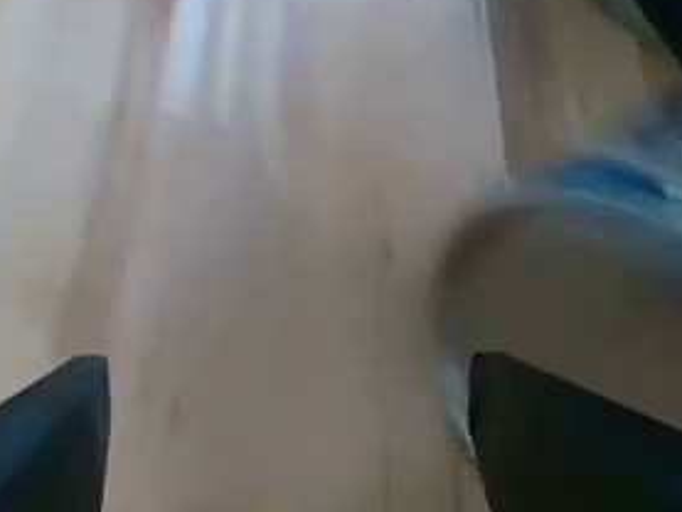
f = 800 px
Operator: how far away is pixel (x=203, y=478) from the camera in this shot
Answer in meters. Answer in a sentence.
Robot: Pixel (x=203, y=478) is at a depth of 0.147m.
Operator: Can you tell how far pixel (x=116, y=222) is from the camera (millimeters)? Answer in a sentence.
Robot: The range from the camera to pixel (x=116, y=222) is 171mm.
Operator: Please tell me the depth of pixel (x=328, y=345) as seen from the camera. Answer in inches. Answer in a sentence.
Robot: In this image, the depth of pixel (x=328, y=345) is roughly 6.6in.
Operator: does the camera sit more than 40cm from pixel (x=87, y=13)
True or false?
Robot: False
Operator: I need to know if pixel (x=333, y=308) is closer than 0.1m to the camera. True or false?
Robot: False
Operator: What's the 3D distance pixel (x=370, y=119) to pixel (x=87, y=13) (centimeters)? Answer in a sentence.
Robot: The actual distance between pixel (x=370, y=119) and pixel (x=87, y=13) is close to 7.8cm.
